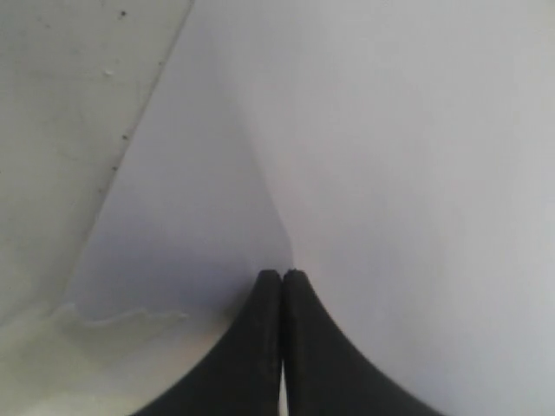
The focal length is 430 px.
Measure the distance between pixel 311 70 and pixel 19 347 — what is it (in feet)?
0.32

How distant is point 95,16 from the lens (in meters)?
0.09

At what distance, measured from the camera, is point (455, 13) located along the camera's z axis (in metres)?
0.15

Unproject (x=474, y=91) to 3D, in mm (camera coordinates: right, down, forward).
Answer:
(74, -36, 161)

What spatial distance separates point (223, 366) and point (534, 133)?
176 millimetres

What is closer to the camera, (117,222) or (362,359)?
(362,359)

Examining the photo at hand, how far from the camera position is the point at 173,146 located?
4.08 inches

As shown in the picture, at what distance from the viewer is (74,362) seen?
0.329 feet

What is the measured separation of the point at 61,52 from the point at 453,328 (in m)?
0.17

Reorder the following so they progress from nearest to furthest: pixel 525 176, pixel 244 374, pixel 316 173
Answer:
pixel 244 374 → pixel 316 173 → pixel 525 176

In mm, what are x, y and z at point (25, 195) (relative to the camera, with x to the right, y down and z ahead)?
(-52, 1, 89)

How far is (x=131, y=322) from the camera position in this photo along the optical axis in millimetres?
106

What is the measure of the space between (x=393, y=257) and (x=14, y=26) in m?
0.13

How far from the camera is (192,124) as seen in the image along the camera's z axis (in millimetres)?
105

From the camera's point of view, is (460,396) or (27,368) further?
(460,396)

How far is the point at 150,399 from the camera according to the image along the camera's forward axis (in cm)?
11.2

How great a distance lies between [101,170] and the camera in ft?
0.32

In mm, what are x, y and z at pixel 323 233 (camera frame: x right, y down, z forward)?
(15, 14, 134)

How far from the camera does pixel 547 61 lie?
184mm

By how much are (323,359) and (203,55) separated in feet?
0.24

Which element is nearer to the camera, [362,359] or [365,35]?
[362,359]

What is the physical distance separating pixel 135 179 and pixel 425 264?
4.49 inches

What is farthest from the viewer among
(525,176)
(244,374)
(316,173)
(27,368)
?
(525,176)
